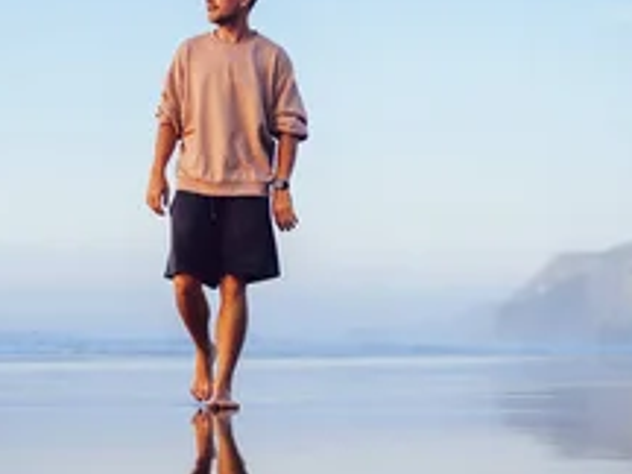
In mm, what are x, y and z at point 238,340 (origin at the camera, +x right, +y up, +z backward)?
(-352, -465, -6850)

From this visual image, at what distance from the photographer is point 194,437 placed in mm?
5323

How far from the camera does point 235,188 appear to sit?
6.86 meters

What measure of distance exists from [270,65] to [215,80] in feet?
0.96

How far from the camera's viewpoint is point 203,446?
4917 millimetres

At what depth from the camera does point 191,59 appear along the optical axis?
7018 millimetres

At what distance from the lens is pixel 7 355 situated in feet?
85.2

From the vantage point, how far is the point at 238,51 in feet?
23.0

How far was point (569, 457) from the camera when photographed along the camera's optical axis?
4.49m

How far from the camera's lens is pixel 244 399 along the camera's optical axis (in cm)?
830

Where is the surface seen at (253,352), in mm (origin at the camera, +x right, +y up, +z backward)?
(-1171, -2115, -28009)

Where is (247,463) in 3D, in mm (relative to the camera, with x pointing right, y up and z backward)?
(-197, -638, -4314)

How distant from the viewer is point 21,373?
14285 mm
